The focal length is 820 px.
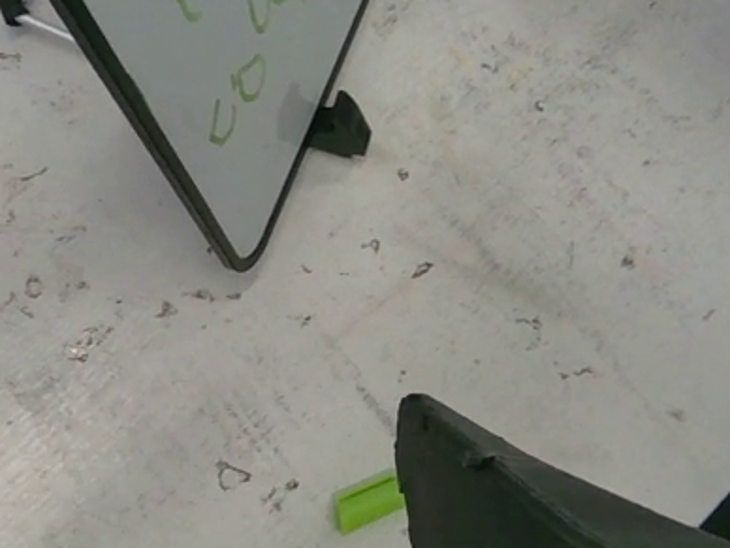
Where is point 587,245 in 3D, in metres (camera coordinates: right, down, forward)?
(0.096, -0.012, 0.393)

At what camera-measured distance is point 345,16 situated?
1.171ft

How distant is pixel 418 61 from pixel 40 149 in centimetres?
17.9

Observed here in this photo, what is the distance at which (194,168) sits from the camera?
0.257 meters

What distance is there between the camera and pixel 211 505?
1.027 feet

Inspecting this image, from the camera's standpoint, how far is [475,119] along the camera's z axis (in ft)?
1.299

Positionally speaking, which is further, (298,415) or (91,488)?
(298,415)

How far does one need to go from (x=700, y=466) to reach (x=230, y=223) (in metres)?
0.230

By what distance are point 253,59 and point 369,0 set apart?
0.456 feet

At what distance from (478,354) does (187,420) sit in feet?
0.420

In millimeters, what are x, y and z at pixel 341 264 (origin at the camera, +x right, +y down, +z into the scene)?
(-12, -4, 357)

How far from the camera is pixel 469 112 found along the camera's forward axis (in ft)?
1.301

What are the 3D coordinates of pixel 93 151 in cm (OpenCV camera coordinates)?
(-11.7, -5.3, 34.0)

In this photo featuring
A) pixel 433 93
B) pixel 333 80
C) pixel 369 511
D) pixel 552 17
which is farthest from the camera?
pixel 552 17

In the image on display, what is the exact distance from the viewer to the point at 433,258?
0.370m

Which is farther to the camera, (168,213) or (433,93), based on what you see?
(433,93)

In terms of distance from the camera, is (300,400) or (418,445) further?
(300,400)

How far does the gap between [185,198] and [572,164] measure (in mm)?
210

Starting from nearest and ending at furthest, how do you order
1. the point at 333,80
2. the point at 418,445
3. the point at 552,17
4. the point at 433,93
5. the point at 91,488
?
1. the point at 418,445
2. the point at 91,488
3. the point at 333,80
4. the point at 433,93
5. the point at 552,17

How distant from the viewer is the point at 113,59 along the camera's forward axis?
0.657 feet

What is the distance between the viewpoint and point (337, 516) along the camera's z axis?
324mm

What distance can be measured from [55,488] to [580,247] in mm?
251

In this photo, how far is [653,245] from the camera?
0.403 meters
